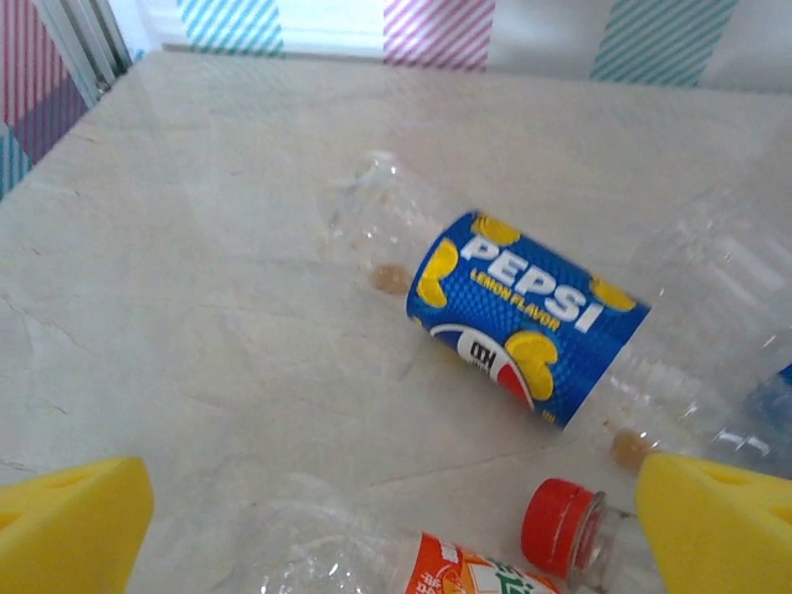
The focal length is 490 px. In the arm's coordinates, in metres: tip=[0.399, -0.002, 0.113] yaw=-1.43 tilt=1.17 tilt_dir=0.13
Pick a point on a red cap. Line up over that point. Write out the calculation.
Red cap: at (559, 526)
Where the gripper would land: (388, 542)
Gap right in the image ≈ 0.054 m
Gap up in the image ≈ 0.011 m
Image right, in the arm's axes = (cos(yaw), sin(yaw)) = (cos(-1.43), sin(-1.43)) = (0.140, -0.990)
Image up, in the arm's axes = (-sin(yaw), cos(yaw)) = (0.990, 0.140)
Move = gap right * image right + gap up * image up = 0.054 * (0.140, -0.990) + 0.011 * (0.990, 0.140) = (0.018, -0.052) m
Goal = tip + move = (0.399, -0.002) + (0.018, -0.052) = (0.417, -0.054) m
Distance to move = sqrt(0.018^2 + (-0.052)^2) = 0.055 m
Lined up to begin with (within 0.02 m)? 0.055 >= 0.02, so no
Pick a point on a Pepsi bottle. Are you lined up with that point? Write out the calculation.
Pepsi bottle: at (526, 322)
Where the gripper would land: (388, 542)
Gap right in the image ≈ 0.050 m
Gap up in the image ≈ 0.073 m
Image right, in the arm's axes = (cos(yaw), sin(yaw)) = (cos(-1.43), sin(-1.43)) = (0.140, -0.990)
Image up, in the arm's axes = (-sin(yaw), cos(yaw)) = (0.990, 0.140)
Move = gap right * image right + gap up * image up = 0.050 * (0.140, -0.990) + 0.073 * (0.990, 0.140) = (0.079, -0.039) m
Goal = tip + move = (0.399, -0.002) + (0.079, -0.039) = (0.478, -0.041) m
Distance to move = sqrt(0.079^2 + (-0.039)^2) = 0.088 m
Lined up (within 0.02 m)? 0.088 >= 0.02, so no
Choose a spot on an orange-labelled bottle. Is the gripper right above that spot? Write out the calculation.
Orange-labelled bottle: at (458, 569)
Where the gripper would land: (388, 542)
Gap right in the image ≈ 0.018 m
Gap up in the image ≈ -0.006 m
Image right, in the arm's axes = (cos(yaw), sin(yaw)) = (cos(-1.43), sin(-1.43)) = (0.140, -0.990)
Image up, in the arm's axes = (-sin(yaw), cos(yaw)) = (0.990, 0.140)
Move = gap right * image right + gap up * image up = 0.018 * (0.140, -0.990) + (-0.006) * (0.990, 0.140) = (-0.003, -0.019) m
Goal = tip + move = (0.399, -0.002) + (-0.003, -0.019) = (0.396, -0.021) m
Distance to move = sqrt((-0.003)^2 + (-0.019)^2) = 0.019 m
Lined up (within 0.02 m)? 0.019 < 0.02, so yes
